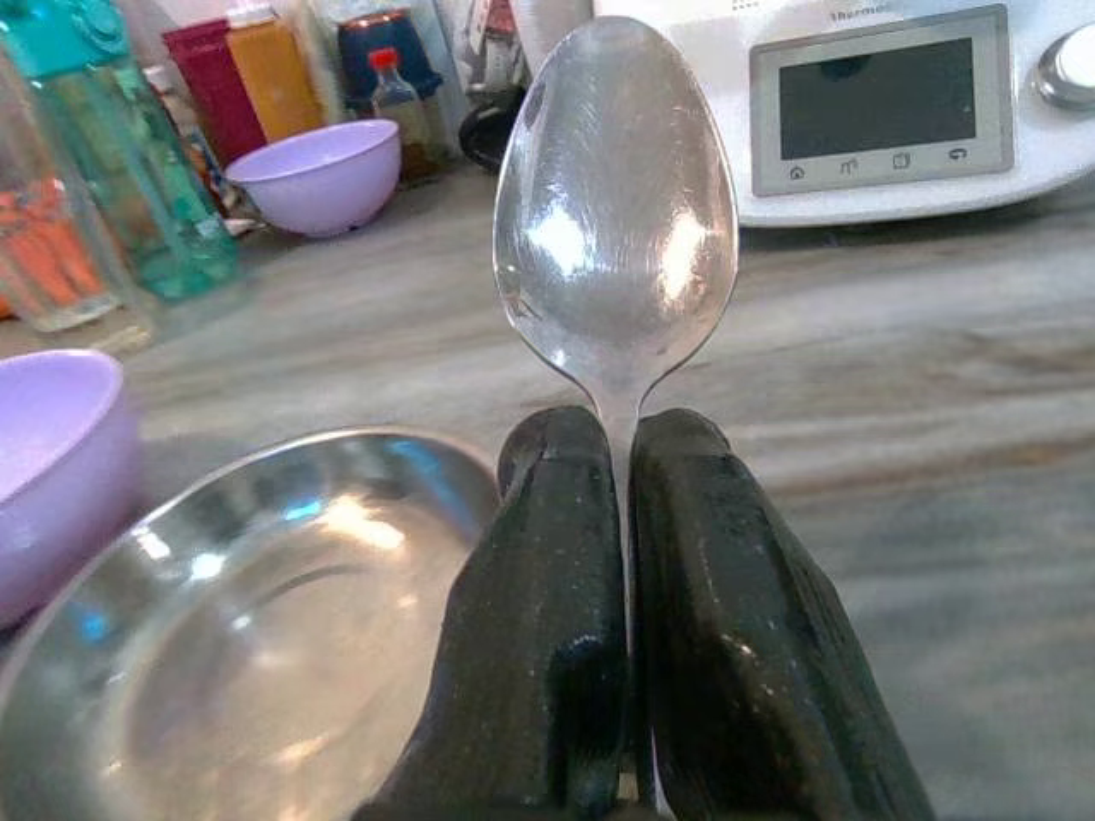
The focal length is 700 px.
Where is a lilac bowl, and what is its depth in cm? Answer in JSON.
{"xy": [317, 183], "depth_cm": 50.3}
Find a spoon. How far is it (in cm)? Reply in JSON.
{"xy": [613, 209], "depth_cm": 11.6}
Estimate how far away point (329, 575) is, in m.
0.24
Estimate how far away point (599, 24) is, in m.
0.12
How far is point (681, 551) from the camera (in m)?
0.07
